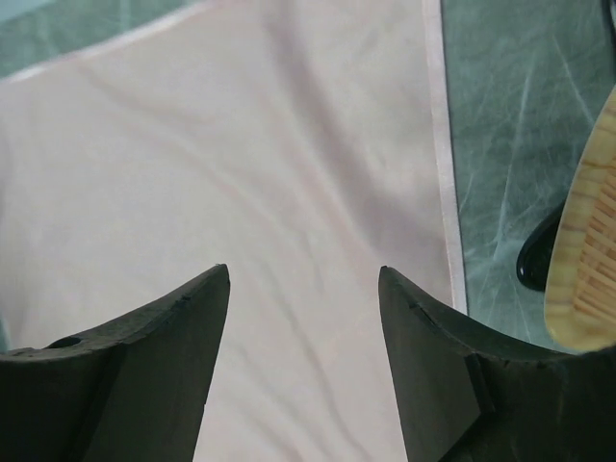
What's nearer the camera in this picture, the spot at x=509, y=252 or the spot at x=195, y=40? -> spot at x=509, y=252
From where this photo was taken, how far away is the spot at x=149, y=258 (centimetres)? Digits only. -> 31.0
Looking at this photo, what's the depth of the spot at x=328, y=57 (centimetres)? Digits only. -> 21.6
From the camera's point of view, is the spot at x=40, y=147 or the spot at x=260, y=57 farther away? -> spot at x=40, y=147
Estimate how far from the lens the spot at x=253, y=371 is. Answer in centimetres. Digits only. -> 30.0
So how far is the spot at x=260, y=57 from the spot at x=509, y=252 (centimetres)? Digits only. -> 18.5
